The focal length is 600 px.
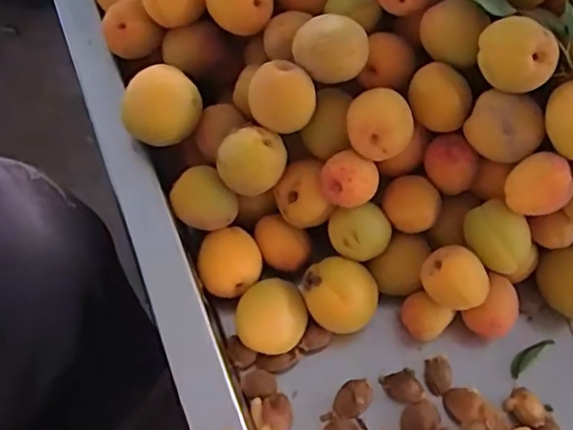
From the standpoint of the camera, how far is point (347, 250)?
1.120 ft

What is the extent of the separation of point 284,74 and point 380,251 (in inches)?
4.50

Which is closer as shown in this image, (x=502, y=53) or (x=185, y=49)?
(x=502, y=53)

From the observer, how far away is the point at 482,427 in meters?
0.339

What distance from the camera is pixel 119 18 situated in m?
0.365

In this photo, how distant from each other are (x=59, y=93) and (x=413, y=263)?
2.324 ft

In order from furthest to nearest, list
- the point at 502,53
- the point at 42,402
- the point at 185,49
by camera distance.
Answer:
the point at 185,49
the point at 42,402
the point at 502,53

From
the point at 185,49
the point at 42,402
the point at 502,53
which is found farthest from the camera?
the point at 185,49

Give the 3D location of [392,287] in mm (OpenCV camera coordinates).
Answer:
(64, 43, 359)

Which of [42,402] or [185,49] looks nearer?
[42,402]

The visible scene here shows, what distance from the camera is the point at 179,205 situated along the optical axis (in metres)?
0.351

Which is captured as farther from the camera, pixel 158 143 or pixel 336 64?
pixel 158 143

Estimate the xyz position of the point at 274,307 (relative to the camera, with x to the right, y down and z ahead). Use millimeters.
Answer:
(-6, 52, 349)

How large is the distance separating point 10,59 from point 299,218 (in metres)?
0.769

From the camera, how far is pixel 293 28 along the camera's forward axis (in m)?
0.343

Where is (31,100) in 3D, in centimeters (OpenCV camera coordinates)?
(-37.2, -17.0, 90.2)

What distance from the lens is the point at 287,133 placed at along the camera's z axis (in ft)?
1.117

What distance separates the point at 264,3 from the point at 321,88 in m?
0.062

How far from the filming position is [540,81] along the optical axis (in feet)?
0.988

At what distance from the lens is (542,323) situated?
1.225ft

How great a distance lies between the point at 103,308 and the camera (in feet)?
1.099

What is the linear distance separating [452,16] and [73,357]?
0.906 ft

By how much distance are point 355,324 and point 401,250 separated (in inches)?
2.03
